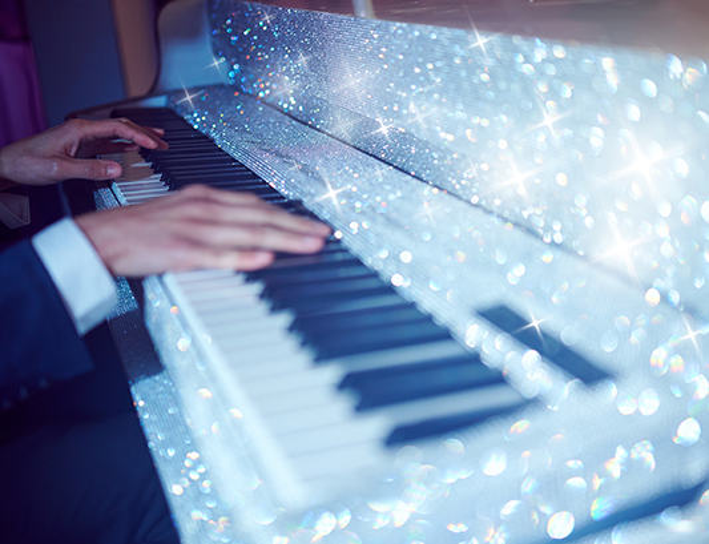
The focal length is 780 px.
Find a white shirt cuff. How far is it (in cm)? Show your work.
Pixel: (76, 273)
Endpoints: (52, 225), (100, 322)
Size in pixels = √((100 − 52)² + (322 − 225)²) = 108 px
Real size ≈ 8.4 cm
Depth = focal length × real size ÷ size in pixels = 780 × 8.4 ÷ 108 = 60.7 cm
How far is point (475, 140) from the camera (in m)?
0.607
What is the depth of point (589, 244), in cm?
53.0
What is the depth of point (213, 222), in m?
0.619
